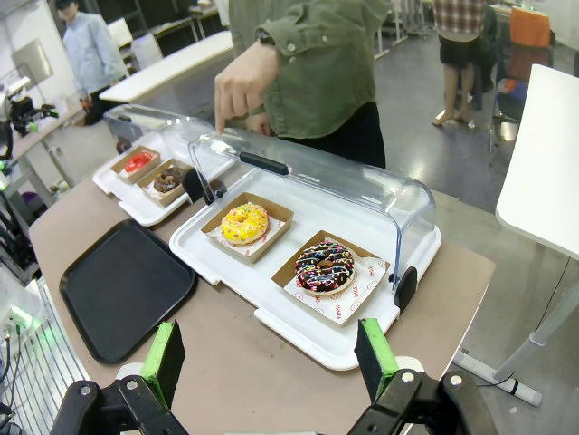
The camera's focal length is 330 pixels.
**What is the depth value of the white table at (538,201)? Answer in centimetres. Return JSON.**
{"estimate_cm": 55.1}

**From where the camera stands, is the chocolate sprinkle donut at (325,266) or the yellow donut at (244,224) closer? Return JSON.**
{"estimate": "chocolate sprinkle donut"}

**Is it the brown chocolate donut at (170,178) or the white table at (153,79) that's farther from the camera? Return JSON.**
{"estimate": "white table"}

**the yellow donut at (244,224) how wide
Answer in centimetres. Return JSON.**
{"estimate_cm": 9.2}

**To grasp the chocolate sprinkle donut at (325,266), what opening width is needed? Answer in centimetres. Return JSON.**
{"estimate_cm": 8.9}

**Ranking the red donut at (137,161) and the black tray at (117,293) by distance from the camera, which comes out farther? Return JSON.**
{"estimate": "red donut"}

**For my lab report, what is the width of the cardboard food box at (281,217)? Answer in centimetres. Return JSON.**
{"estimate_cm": 13.2}

